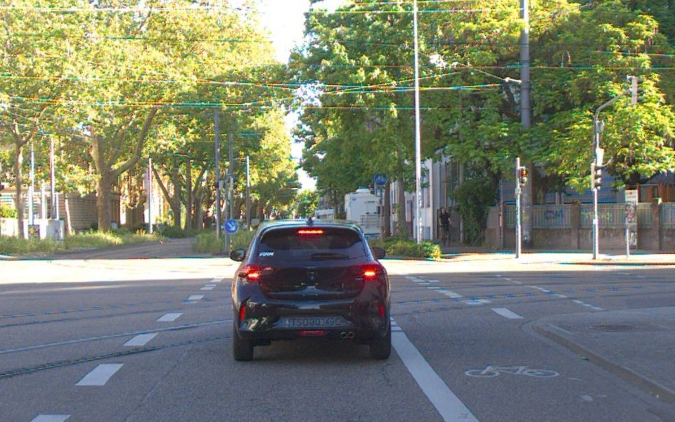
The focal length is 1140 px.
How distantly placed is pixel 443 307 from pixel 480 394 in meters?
8.54

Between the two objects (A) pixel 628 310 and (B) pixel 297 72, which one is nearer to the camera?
(A) pixel 628 310

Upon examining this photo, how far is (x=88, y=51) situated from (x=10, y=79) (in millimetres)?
4262

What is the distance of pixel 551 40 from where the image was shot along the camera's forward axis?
164 feet

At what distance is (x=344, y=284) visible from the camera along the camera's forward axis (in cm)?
1129

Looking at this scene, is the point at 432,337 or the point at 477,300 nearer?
the point at 432,337

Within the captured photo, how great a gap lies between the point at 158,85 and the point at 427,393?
69.4 metres

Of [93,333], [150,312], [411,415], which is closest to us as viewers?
[411,415]

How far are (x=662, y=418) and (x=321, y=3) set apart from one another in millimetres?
40400

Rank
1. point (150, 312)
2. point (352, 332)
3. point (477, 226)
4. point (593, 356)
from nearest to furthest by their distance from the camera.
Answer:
point (352, 332) < point (593, 356) < point (150, 312) < point (477, 226)

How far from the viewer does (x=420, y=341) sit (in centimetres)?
1371

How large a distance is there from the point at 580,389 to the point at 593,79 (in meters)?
35.5

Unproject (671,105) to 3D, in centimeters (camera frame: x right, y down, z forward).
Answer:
(1365, -408, 4645)

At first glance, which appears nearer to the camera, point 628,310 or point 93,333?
point 93,333

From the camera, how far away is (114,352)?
12919 millimetres

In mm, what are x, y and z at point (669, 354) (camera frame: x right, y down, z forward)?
(3385, 1397, 11598)

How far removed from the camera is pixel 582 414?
8704 mm

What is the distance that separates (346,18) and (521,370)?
36.5 meters

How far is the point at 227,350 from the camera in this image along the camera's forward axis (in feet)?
42.9

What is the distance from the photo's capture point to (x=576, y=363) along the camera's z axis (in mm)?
11710

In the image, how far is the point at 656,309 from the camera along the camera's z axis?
17.1 meters

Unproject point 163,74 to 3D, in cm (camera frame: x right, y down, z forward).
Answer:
(-1150, -857, 7514)

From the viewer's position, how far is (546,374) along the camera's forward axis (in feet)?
35.8
